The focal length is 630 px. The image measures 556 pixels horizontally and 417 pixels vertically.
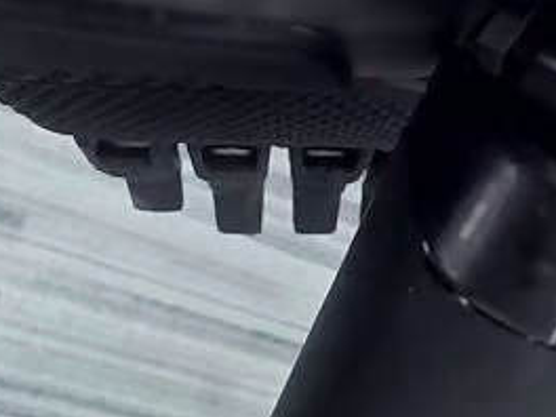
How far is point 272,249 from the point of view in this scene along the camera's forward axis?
0.648 m

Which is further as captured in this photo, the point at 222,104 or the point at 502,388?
the point at 222,104

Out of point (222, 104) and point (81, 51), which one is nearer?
point (81, 51)

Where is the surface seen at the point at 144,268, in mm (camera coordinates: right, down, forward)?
(-126, 58, 603)

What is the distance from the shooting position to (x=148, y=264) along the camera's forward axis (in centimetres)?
60.6

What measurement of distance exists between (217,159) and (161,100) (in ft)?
0.135

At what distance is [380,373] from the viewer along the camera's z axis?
0.168ft

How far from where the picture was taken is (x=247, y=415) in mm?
596

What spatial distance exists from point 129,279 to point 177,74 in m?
0.554

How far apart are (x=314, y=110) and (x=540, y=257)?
4.0cm

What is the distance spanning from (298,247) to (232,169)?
535 mm

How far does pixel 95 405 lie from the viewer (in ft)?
1.842

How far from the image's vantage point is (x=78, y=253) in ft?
1.936

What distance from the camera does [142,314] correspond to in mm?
591

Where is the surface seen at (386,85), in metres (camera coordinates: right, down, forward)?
(0.011, -0.012, 0.065)

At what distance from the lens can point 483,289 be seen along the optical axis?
0.048 m

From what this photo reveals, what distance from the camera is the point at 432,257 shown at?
0.163 ft

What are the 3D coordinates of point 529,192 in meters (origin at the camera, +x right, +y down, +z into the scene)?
(0.018, -0.001, 0.045)

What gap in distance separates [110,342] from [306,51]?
0.560 metres
